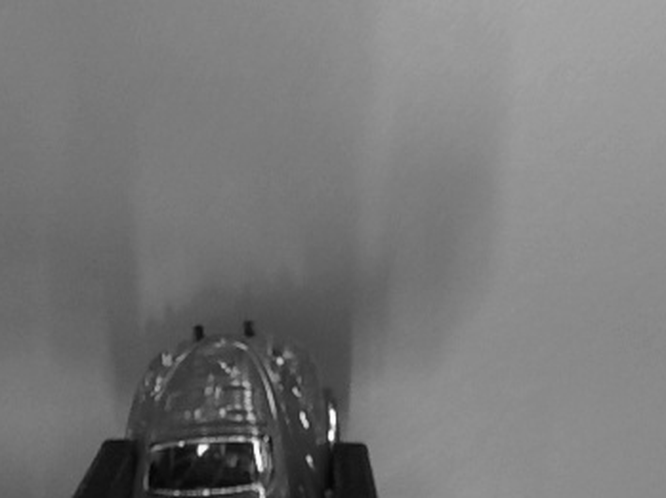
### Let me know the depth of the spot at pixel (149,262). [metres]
~0.172 metres

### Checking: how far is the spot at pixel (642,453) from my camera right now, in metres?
~0.183 metres

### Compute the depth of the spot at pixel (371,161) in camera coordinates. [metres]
~0.169 metres

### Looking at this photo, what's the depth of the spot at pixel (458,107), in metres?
~0.168 metres

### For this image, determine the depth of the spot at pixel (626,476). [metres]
~0.184 metres

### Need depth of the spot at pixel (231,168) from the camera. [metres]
~0.169 metres

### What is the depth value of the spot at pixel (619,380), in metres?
~0.180 metres

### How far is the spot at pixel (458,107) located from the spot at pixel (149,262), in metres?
~0.080 metres

